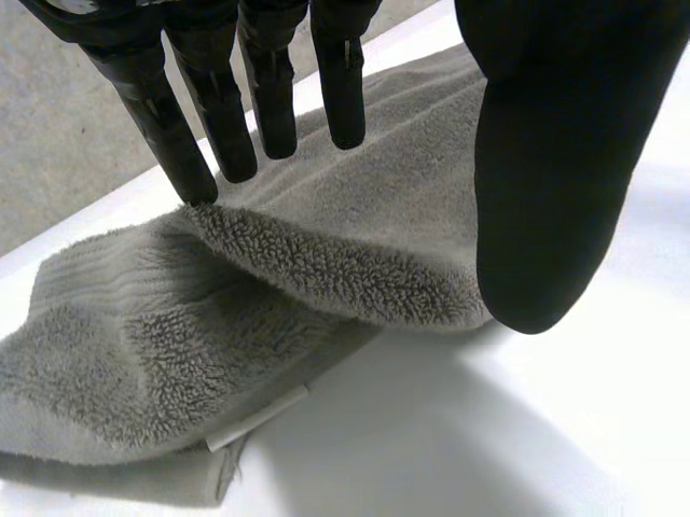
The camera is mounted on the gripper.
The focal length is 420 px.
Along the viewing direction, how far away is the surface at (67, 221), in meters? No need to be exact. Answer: The camera is 0.68 m from the surface at (67, 221).
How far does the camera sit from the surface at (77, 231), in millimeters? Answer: Roughly 615 mm from the viewpoint.
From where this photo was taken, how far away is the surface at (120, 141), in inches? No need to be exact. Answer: Roughly 27 in.
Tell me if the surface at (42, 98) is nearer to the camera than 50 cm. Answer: no
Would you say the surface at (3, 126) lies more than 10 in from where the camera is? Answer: yes
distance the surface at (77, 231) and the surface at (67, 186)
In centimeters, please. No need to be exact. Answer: It's about 12 cm.
